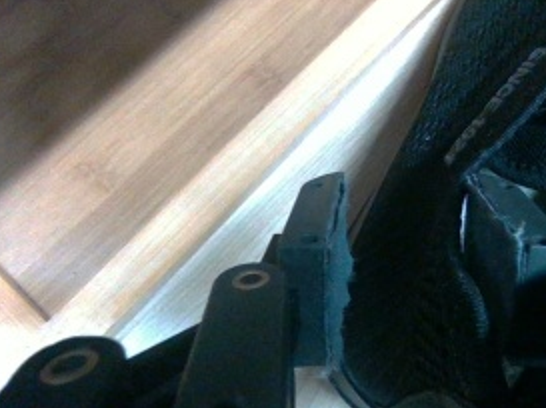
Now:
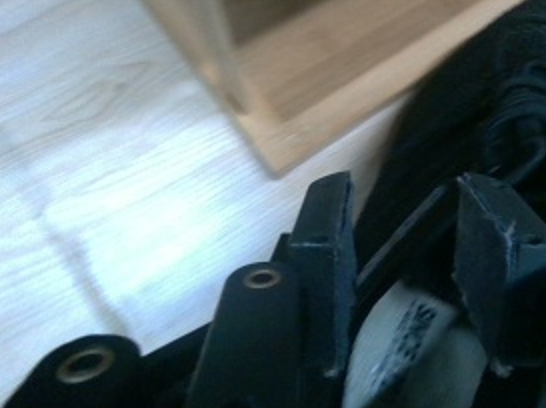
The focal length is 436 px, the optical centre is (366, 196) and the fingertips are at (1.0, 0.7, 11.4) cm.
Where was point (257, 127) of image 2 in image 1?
[8, 334]
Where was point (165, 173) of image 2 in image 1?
out of view
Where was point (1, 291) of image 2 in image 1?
out of view
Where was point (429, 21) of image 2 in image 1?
[237, 113]
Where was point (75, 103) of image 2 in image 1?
out of view
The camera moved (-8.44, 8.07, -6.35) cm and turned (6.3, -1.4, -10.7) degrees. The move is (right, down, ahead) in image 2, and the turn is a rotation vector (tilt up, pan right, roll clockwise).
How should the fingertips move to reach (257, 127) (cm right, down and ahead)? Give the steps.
Match in image 1: (8, 334)
Lens distortion: small
Without the rotation = (8, 334) rotated by (-6.3, 1.4, 10.7) degrees = (-10, 315)
Disparity in x = -10 − 257 = -267 px
Pixels from centre = -10 − 366 = -376 px
Depth = (focal length × move right − pixels from centre × move ahead) ÷ disparity = (436 × (-8.44) − (-376) × (-6.35)) ÷ (-267) = (-3679.84 − 2387.6) ÷ (-267) = -6067.44 ÷ (-267) = 22.7 cm
Right of the camera = (x − centre x) × depth ÷ focal length = (257 − 366) × 22.7 ÷ 436 = -5.7 cm
Down from the camera = (y − centre y) × depth ÷ focal length = (127 − 196) × 22.7 ÷ 436 = -3.6 cm
From the fingertips = (right, down, depth) − fingertips = (-5.7, -3.6, 22.7) − (1.0, 0.7, 11.4) = (-6.7, -4.3, 11.3) cm
If I closed now, would that point be between the fingertips? no
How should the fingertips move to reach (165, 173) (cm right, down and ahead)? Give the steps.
Match in image 1: out of view, so can't triangulate
Depth ≈ 22.3 cm
Right of the camera = (x − centre x) × depth ÷ focal length = (165 − 366) × 22.3 ÷ 436 = -10.3 cm
Down from the camera = (y − centre y) × depth ÷ focal length = (173 − 196) × 22.3 ÷ 436 = -1.2 cm
From the fingertips = (right, down, depth) − fingertips = (-10.3, -1.2, 22.3) − (1.0, 0.7, 11.4) = (-11.3, -1.9, 10.9) cm
If I closed now, would that point be between the fingertips? no
